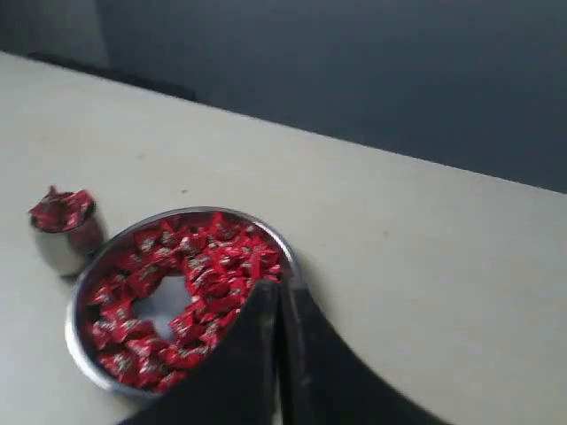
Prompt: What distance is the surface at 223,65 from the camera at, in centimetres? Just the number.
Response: 100.4

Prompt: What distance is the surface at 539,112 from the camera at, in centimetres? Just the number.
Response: 83.1

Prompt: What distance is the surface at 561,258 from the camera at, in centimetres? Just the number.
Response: 54.5

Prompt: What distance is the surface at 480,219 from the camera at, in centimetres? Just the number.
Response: 59.5

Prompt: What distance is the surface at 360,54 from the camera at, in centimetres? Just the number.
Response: 87.3

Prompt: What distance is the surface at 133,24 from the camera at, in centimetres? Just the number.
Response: 104.5

